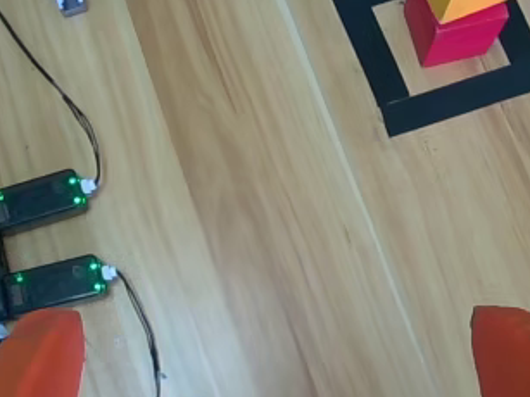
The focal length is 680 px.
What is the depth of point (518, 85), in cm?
39.1
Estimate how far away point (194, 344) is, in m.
0.375
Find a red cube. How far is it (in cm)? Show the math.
Location: (461, 38)
Endpoints: (406, 18), (492, 42)
Size in the image = sqrt((492 - 406)**2 + (42 - 18)**2) = 89 px
Physical size ~ 5.0 cm
Depth = focal length * physical size / size in the image = 680 * 5.0 / 89 = 38.2 cm
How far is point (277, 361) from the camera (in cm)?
37.1
